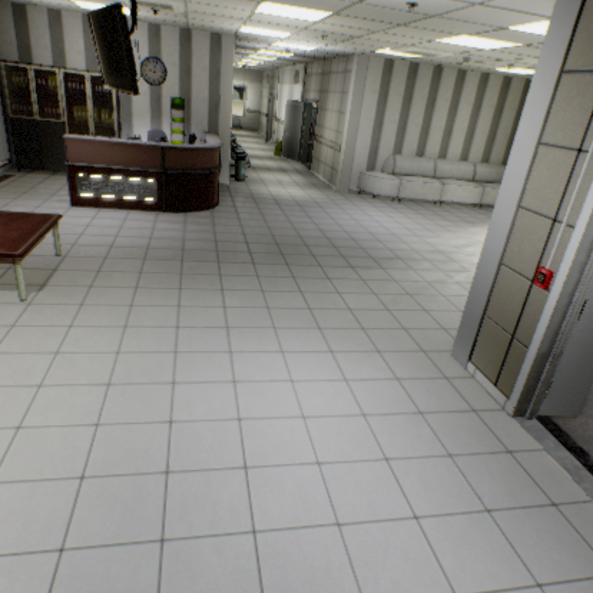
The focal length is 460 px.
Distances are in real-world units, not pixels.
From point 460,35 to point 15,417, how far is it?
293 inches

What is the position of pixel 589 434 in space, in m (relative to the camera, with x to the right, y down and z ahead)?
(2.42, 1.15, 3.72)

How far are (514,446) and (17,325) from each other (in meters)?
4.50

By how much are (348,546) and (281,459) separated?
76 cm

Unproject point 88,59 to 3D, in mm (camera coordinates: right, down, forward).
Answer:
(-4587, -5178, 10406)

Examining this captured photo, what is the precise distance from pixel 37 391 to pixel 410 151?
1143 centimetres

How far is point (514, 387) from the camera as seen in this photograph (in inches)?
150

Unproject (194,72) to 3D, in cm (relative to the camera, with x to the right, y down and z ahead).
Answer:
(-237, -514, 1090)

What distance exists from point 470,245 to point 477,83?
575 cm

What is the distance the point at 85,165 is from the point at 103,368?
5.47 meters

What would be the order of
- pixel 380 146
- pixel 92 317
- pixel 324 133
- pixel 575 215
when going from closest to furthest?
pixel 575 215, pixel 92 317, pixel 380 146, pixel 324 133

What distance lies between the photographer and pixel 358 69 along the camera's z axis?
37.8ft

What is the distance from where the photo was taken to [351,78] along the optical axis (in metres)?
11.8

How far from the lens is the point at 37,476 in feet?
8.97

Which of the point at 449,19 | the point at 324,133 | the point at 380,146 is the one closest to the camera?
the point at 449,19

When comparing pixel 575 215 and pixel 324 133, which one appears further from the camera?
pixel 324 133

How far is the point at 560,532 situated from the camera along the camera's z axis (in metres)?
2.76

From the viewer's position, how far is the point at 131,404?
11.3 feet

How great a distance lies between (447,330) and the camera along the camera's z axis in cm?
530

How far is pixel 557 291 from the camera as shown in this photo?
3.40m

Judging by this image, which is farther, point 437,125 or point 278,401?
point 437,125

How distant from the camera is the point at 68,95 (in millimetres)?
10123

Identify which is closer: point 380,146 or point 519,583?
point 519,583
